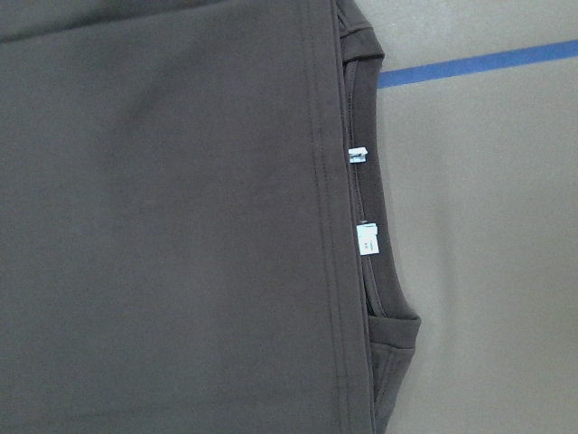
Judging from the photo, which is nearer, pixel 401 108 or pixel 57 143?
pixel 401 108

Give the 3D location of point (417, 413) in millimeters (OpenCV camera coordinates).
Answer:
(82, 127, 268)

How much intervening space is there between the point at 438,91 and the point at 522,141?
0.197 ft

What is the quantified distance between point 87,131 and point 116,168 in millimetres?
34

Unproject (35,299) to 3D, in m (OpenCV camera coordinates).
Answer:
(-0.186, 0.061, 0.304)

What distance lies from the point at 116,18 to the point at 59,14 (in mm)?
45

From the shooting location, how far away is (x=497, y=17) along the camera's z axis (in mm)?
259

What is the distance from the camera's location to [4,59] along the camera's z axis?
1.002 feet

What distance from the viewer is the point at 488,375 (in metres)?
0.262

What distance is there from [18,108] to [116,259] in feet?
0.437

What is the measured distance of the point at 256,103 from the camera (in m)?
0.279

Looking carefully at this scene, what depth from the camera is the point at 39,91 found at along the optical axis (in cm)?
30.2

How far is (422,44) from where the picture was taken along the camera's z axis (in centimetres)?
26.6

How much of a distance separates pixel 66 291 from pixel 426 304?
0.251 metres

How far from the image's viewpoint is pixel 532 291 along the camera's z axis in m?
0.258

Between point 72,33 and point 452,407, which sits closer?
point 452,407

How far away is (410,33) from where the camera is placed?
0.874 feet

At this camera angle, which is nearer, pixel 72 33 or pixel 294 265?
pixel 294 265

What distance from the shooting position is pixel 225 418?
0.934 feet

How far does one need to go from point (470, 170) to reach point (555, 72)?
7.8 cm

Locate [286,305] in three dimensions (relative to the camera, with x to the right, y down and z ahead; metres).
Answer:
(-0.002, 0.060, 0.278)
